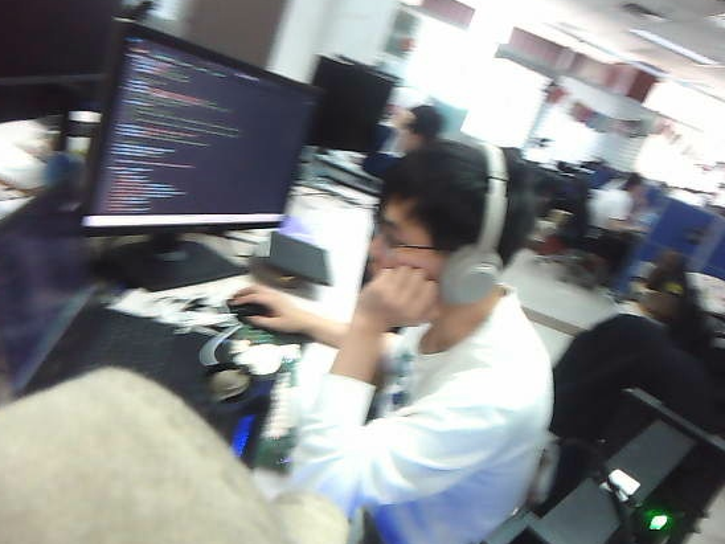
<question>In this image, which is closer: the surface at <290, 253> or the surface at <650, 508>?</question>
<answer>the surface at <650, 508></answer>
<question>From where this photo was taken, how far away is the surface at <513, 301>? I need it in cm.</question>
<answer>92.4 centimetres</answer>
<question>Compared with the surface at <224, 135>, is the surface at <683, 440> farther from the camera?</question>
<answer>no</answer>
